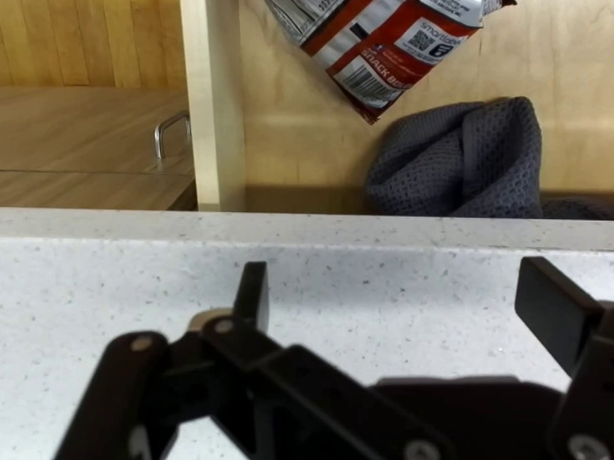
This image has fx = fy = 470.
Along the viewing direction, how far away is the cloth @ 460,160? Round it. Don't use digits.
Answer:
thirty centimetres
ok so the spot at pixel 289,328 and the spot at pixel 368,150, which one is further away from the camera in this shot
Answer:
the spot at pixel 368,150
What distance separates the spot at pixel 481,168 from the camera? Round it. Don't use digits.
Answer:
thirty centimetres
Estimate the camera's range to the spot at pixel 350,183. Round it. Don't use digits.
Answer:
thirty-five centimetres
